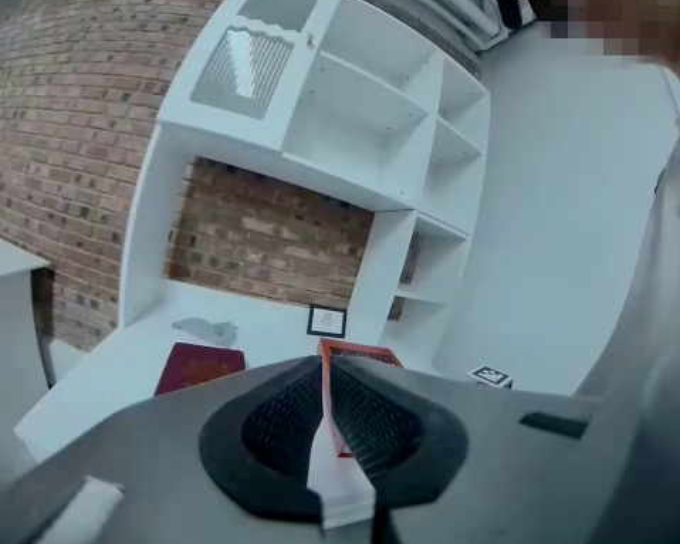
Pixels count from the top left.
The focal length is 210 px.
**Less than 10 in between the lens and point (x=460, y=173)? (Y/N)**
N

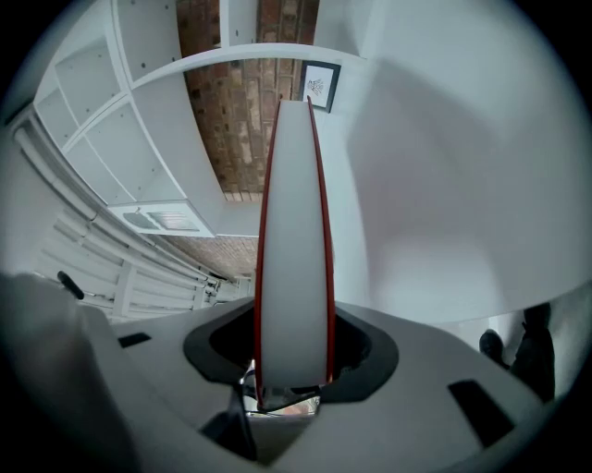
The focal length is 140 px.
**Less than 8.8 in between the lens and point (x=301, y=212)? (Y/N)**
Y

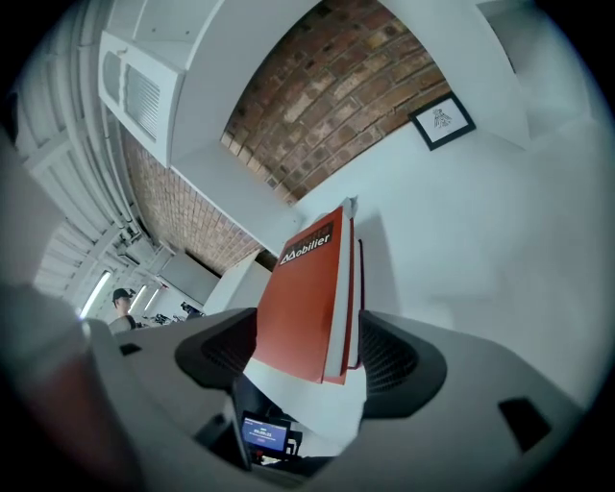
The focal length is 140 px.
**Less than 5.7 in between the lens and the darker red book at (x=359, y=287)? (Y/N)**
N

